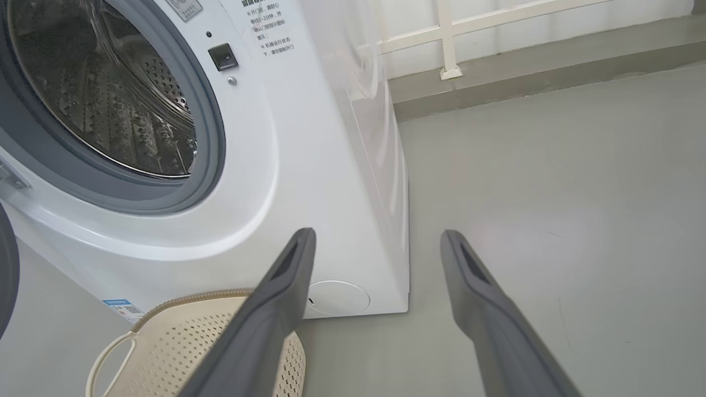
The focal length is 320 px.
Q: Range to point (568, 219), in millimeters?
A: 585 mm
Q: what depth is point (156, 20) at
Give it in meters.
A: 0.285 m
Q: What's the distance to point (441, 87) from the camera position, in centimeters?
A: 104.7 cm
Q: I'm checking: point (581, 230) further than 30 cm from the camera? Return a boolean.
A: true
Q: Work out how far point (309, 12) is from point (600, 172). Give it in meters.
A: 0.689 m
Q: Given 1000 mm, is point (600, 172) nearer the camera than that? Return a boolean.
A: true
